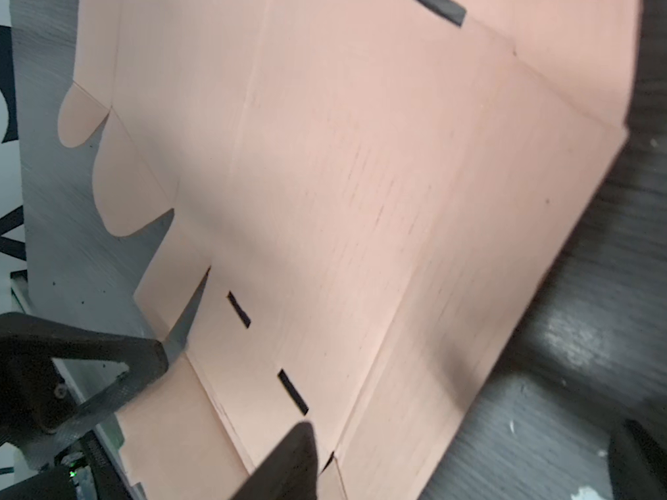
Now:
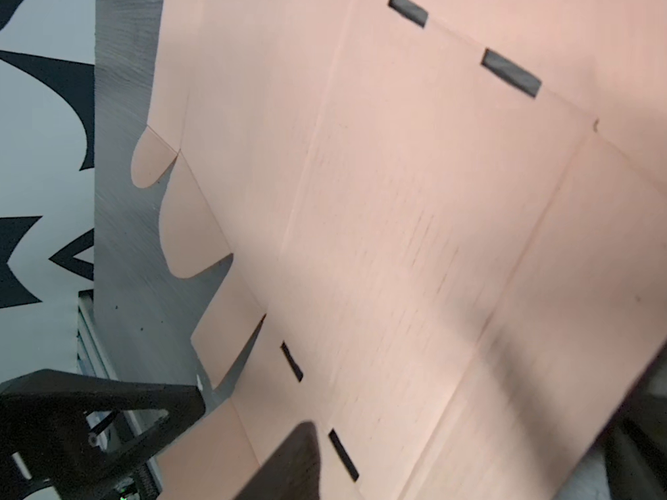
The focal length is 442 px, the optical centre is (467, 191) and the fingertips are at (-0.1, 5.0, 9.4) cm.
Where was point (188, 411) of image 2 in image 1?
[148, 367]
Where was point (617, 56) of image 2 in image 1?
out of view
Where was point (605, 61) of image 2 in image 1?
out of view
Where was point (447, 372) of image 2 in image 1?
[387, 298]
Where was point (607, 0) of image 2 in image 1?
out of view
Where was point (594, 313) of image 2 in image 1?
[512, 221]
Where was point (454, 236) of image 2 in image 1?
[390, 168]
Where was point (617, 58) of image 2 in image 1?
out of view
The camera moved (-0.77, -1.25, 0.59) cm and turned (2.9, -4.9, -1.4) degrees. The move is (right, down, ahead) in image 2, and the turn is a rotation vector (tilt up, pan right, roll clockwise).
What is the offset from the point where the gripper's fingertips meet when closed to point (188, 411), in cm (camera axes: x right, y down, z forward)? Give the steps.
In image 1: (148, 367)
Lens distortion: small, but non-square pixels can throw off triangulation
Estimated depth ≈ 21.9 cm
Right of the camera ≈ -13.8 cm
Down from the camera ≈ 10.2 cm
Offset = (right, down, depth) − fingertips = (-13.8, 10.2, 21.9) − (-0.1, 5.0, 9.4) = (-13.7, 5.2, 12.5) cm
If I closed now, would that point be between the fingertips? no
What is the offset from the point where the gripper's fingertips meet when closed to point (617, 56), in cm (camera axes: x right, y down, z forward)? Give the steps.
In image 1: out of view, so can't triangulate
Estimated depth ≈ 8.6 cm
Right of the camera ≈ 2.9 cm
Down from the camera ≈ -2.4 cm
Offset = (right, down, depth) − fingertips = (2.9, -2.4, 8.6) − (-0.1, 5.0, 9.4) = (3.0, -7.4, -0.8) cm
If I closed now, would that point be between the fingertips? no
